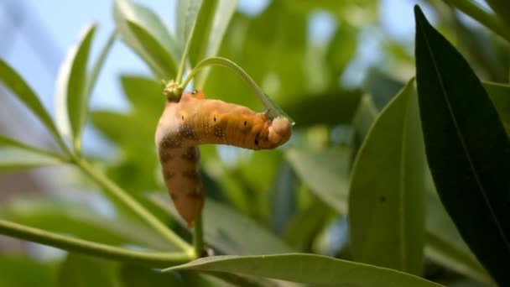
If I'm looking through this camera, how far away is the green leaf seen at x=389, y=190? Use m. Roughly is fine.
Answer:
About 0.30 meters
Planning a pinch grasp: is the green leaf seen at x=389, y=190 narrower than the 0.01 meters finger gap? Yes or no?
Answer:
No
